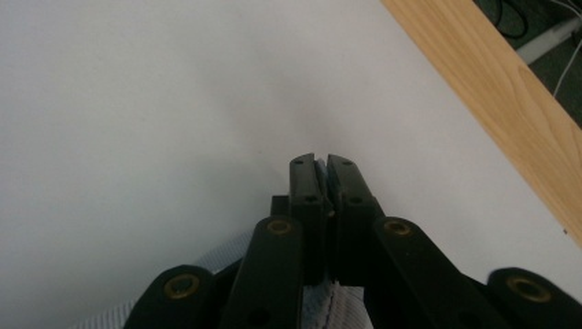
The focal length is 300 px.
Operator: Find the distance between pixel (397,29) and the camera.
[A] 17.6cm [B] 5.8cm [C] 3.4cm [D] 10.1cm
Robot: A
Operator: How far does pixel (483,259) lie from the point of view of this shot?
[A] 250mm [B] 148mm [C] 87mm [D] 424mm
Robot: B
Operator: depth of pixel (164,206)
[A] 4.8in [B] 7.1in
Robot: A
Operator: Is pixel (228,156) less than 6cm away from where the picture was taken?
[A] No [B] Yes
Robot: A
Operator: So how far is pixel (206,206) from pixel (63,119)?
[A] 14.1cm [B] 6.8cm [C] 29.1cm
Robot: B
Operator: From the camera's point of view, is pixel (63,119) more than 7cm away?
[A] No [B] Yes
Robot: B
